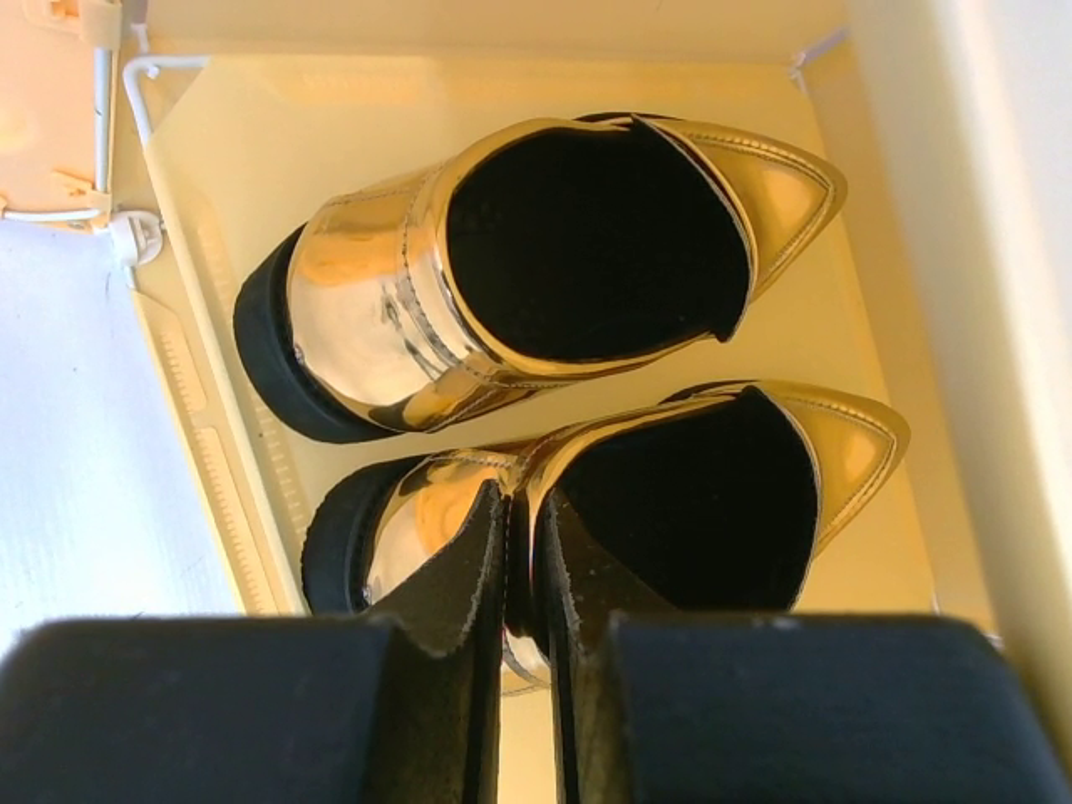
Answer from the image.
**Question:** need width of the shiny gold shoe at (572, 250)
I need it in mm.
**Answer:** 63

